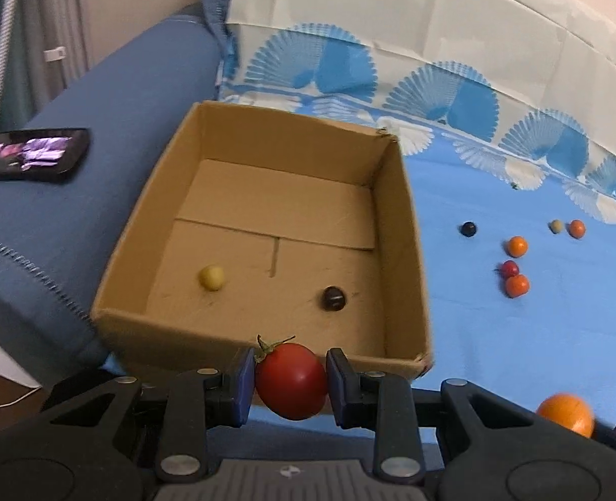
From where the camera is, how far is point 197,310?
0.388 m

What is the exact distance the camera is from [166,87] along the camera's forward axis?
483 millimetres

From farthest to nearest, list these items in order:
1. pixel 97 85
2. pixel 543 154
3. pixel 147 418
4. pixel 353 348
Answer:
pixel 543 154 > pixel 97 85 > pixel 353 348 > pixel 147 418

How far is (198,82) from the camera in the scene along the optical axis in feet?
1.864

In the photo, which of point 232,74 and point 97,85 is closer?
point 97,85

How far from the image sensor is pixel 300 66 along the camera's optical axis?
703mm

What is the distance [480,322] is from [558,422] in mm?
344

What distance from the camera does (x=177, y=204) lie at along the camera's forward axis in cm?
45.8

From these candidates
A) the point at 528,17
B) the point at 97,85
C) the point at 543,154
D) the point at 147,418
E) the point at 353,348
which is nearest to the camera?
the point at 147,418

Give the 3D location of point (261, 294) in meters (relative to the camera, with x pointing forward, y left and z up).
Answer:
(0.419, 0.052, -0.049)

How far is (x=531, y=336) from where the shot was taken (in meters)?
0.467

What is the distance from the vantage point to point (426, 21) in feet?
2.054

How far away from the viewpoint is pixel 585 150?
73.7 centimetres

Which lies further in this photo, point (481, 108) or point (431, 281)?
point (481, 108)

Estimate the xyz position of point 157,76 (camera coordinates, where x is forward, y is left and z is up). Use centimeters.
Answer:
(48.4, 22.0, 26.1)

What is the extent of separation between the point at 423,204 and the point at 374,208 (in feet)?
0.409

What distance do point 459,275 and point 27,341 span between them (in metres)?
0.551

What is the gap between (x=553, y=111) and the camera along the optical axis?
70.2 centimetres

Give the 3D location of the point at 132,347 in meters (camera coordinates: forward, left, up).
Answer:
(0.291, 0.151, -0.082)

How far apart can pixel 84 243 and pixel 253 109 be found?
0.286 m

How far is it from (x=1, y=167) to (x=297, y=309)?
0.360m

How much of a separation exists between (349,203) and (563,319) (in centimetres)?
39.6

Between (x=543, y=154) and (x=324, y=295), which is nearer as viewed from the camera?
(x=324, y=295)
